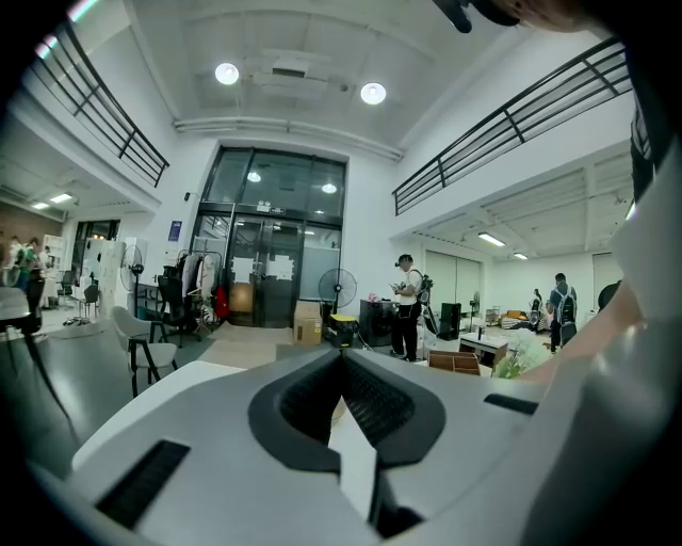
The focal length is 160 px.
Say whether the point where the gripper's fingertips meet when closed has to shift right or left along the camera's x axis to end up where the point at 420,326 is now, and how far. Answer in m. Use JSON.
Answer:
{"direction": "right", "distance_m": 1.897}

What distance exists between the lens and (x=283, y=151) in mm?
4289

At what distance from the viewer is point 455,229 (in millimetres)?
3924

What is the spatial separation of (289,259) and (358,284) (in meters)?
1.95

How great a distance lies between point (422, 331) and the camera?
3.51 meters

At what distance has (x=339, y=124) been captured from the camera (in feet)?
12.54

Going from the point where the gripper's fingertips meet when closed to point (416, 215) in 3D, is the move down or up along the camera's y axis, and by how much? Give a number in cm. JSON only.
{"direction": "up", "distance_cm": 138.6}

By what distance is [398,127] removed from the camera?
3.74 metres

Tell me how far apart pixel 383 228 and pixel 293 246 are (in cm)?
260.7

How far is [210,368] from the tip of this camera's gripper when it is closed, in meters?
0.76

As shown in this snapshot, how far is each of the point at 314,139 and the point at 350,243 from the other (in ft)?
11.51

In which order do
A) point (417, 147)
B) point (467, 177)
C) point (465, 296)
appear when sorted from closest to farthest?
point (467, 177), point (417, 147), point (465, 296)

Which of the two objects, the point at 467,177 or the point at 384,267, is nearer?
the point at 467,177

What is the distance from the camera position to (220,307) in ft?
10.22

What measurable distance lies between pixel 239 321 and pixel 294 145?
524.0 cm

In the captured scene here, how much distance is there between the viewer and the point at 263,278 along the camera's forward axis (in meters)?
3.95

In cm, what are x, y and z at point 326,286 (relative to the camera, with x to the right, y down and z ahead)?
(-36.4, 39.1, 419.2)

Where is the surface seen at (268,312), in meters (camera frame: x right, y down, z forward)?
(-1.880, 1.081, 3.926)

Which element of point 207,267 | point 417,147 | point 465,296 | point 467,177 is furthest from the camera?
point 465,296

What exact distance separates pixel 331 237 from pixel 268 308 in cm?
260.1

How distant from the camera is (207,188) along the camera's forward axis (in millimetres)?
3603

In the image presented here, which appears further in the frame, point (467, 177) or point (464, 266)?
point (464, 266)

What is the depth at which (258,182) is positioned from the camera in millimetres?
4060

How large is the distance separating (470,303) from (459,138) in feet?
17.99

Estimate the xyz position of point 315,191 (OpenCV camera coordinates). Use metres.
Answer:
(-0.733, -2.386, 4.509)

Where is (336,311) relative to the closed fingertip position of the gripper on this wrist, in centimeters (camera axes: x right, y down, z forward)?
(-12.2, 100.3, 402.4)

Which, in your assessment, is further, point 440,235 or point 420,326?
point 440,235
